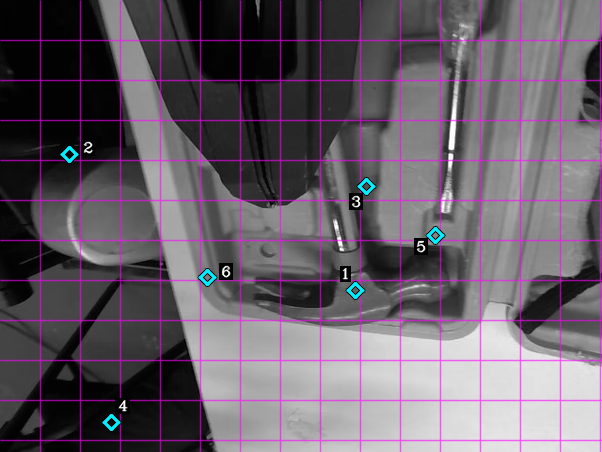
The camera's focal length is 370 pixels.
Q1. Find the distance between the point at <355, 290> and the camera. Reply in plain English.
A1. The distance from the camera to the point at <355, 290> comes out to 0.146m.

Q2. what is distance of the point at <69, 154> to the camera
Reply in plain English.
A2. Looking through the camera, the point at <69, 154> is about 0.280m away.

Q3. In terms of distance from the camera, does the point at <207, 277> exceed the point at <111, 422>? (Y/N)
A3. N

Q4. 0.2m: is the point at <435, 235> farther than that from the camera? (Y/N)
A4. N

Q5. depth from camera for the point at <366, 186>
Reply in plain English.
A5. The point at <366, 186> sits 0.134m from the camera.

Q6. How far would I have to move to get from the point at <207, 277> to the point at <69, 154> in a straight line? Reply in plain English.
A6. Between the point at <207, 277> and the point at <69, 154>, the distance is 0.193m.

